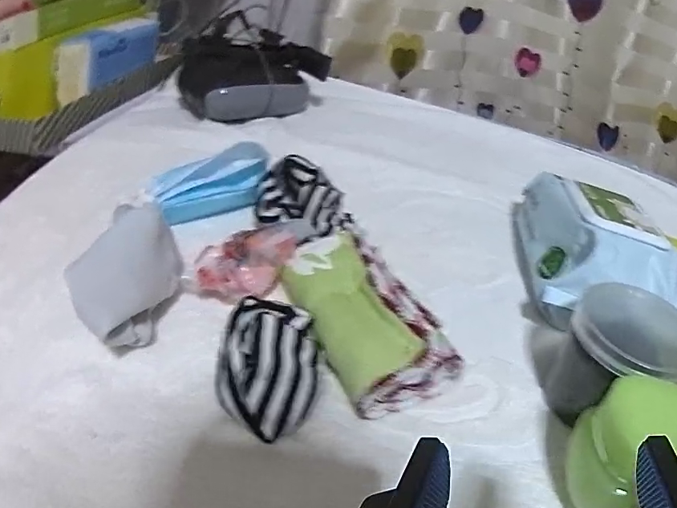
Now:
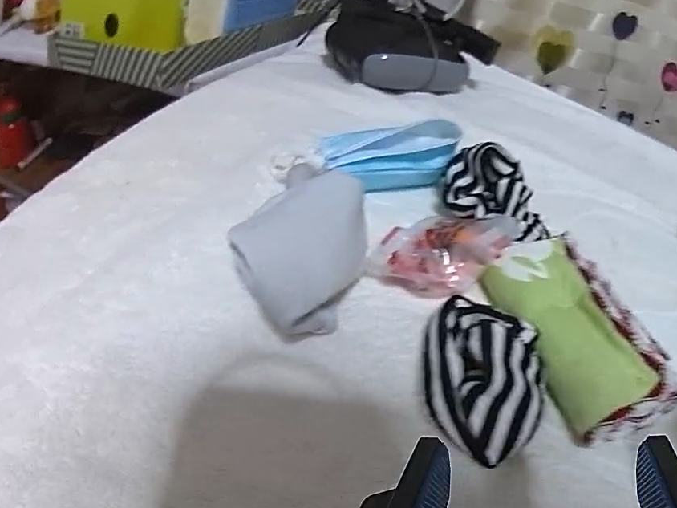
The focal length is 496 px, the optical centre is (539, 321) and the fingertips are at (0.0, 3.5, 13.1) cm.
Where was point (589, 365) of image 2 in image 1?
[353, 340]
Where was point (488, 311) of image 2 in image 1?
[268, 306]
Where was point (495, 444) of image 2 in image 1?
[270, 420]
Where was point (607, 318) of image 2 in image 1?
[376, 295]
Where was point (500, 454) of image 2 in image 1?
[276, 430]
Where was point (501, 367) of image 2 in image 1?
[271, 352]
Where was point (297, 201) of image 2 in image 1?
[109, 235]
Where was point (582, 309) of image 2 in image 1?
[362, 291]
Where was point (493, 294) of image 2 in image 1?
[290, 291]
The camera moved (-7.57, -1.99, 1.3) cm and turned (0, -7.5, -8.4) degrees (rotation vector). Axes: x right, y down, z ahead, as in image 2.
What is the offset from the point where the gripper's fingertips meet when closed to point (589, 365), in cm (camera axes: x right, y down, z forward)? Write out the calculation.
Same point in image 1: (353, 340)
Lens distortion: small
Without the rotation = (353, 340) rotated by (0, 7.5, 8.4) degrees = (423, 318)
Parallax in x = 423 - 589 = -166 px
Pixels from centre = 423 - 539 = -116 px
Depth = (focal length × move right - pixels from centre × move ahead) / parallax = (496 × (-7.57) - (-116) × 1.3) / (-166) = (-3754.72 - (-150.8)) / (-166) = -3603.92 / (-166) = 21.7 cm
Right of the camera = (x - centre x) × depth / focal length = (589 - 539) × 21.7 / 496 = 2.2 cm
Down from the camera = (y - centre y) × depth / focal length = (365 - 321) × 21.7 / 496 = 1.9 cm
Offset = (right, down, depth) - fingertips = (2.2, 1.9, 21.7) - (0.0, 3.5, 13.1) = (2.2, -1.6, 8.6) cm
Between the fingers? no
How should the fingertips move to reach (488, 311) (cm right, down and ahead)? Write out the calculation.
Same point in image 1: (268, 306)
Lens distortion: too large to triangulate
Depth by eye ≈ 21.0 cm
Right of the camera = (x - centre x) × depth / focal length = (488 - 539) × 21.0 / 496 = -2.2 cm
Down from the camera = (y - centre y) × depth / focal length = (311 - 321) × 21.0 / 496 = -0.4 cm
Offset = (right, down, depth) - fingertips = (-2.2, -0.4, 21.0) - (0.0, 3.5, 13.1) = (-2.2, -3.9, 7.9) cm
Between the fingers? no
